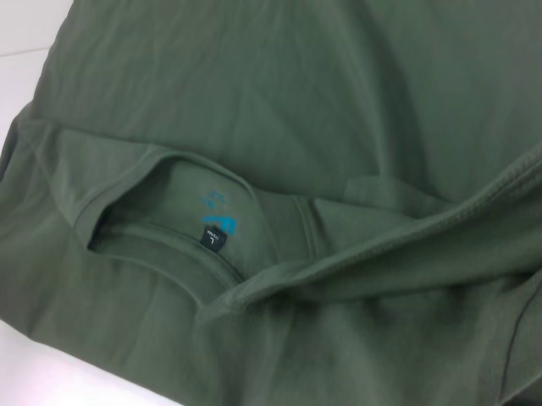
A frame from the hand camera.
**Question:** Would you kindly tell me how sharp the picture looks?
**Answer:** The picture is rather soft and slightly blurry, so fine details are hard to read.

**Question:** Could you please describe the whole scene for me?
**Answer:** A dark green garment, which looks like a T-shirt, lies loosely spread over a pale surface. Its neckline is open, showing a small dark tag and a bright blue printed mark inside the collar. The cloth fills most of the view, with the pale surface showing at the left side.

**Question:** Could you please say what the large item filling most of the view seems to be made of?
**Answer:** Soft knitted fabric, possibly cotton

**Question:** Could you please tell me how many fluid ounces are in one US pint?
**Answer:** 16 US fluid ounces

**Question:** Camera-wise, the spot at (193, 66) or the label at (213, 238), which is closer?
**Answer:** The label at (213, 238) sits closer.

